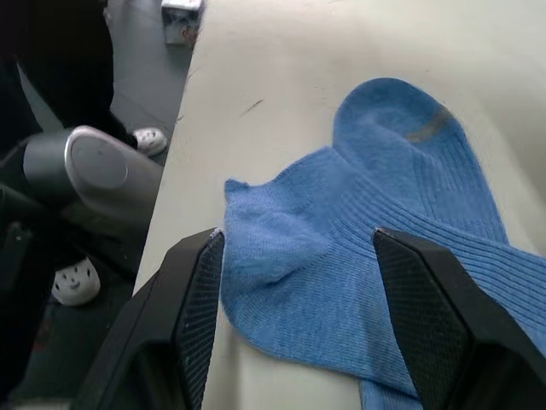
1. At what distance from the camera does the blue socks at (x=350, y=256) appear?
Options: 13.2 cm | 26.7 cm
13.2 cm
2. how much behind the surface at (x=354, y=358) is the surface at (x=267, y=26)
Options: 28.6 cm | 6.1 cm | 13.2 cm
13.2 cm
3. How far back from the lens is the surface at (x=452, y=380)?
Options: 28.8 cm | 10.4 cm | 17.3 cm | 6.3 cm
6.3 cm
